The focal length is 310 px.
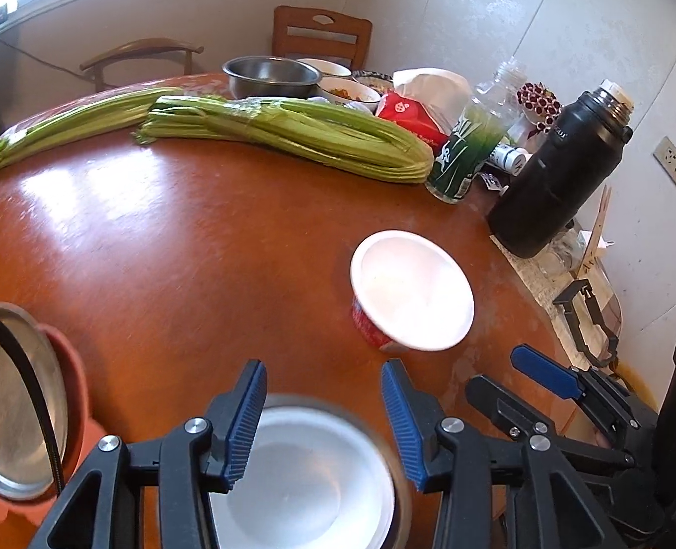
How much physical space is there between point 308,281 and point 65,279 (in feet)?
0.767

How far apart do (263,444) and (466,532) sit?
135 mm

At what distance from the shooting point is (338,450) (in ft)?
0.495

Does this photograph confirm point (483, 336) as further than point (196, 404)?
Yes

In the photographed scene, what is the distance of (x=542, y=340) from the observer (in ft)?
1.038

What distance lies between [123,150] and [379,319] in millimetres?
381

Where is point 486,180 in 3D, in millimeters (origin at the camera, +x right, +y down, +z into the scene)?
(270, -172, 488)

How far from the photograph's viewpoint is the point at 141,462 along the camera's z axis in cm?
5.9

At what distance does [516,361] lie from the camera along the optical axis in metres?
0.180

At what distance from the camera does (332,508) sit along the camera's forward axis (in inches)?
5.96

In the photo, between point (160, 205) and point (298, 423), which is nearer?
point (298, 423)

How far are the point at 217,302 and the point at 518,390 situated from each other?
1.012ft

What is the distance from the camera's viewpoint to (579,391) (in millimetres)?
140

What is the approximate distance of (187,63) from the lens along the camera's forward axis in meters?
0.838

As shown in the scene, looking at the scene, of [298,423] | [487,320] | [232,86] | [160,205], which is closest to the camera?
[298,423]

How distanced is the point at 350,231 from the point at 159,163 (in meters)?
0.247

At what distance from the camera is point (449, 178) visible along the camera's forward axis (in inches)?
14.98

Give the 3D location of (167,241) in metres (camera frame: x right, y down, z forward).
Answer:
(-0.158, -0.032, 0.251)

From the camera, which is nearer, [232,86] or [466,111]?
[466,111]

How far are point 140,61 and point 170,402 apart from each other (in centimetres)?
125.1

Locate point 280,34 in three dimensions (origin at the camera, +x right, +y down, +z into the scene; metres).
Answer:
(-0.196, -0.868, 0.832)

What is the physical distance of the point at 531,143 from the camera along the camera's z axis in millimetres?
598

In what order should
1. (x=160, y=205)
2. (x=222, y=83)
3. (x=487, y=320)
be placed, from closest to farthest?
(x=160, y=205), (x=487, y=320), (x=222, y=83)
